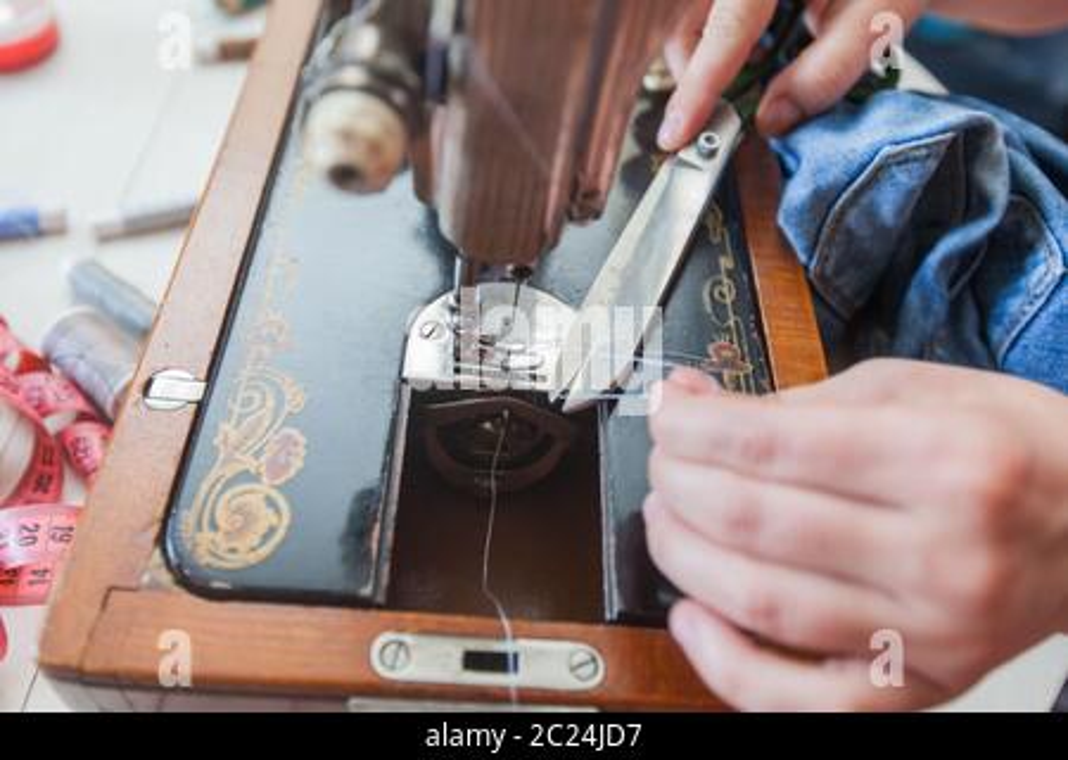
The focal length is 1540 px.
**Distance of the spool of thread at (93, 357) from the lens, in cm?**
52 centimeters

**Tell me the distance from the viewpoint to the spot at (331, 333). Report lengths in cm.**
45 centimeters

**The spot at (461, 423): more than 20 centimeters from the lens or not? Reply YES or NO.**
YES

**How far does the spot at (876, 127) sit from the spool of thread at (93, 357), in cm?**
27 centimeters

**What's the spatial distance between the spot at (331, 333) and the spot at (461, 423), in cm?**
5 centimeters

**So how far away from us is the spot at (857, 153) in this picture, in cm?**
48 centimeters

**Camera distance of the spot at (876, 127), in cm?**
49 centimeters

